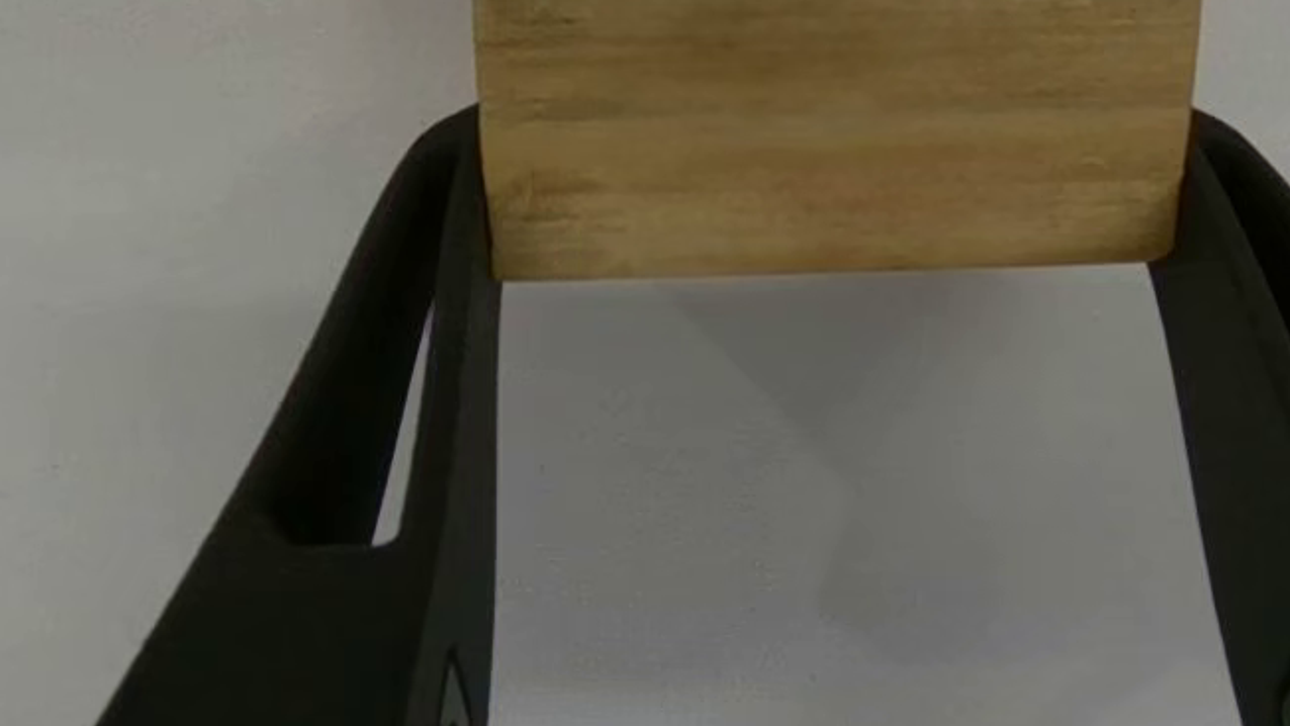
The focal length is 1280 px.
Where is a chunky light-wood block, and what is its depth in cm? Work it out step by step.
Location: (826, 93)
Edge pixels: (479, 94), (1191, 83)
Apparent span = √((1191 − 479)² + (94 − 83)²) = 712 px
Real span ≈ 6.2 cm
Distance = focal length × real span / apparent span = 1280 × 6.2 / 712 = 11.1 cm
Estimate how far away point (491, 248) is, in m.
0.116
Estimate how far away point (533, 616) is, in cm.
14.9
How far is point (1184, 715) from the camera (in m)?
0.161
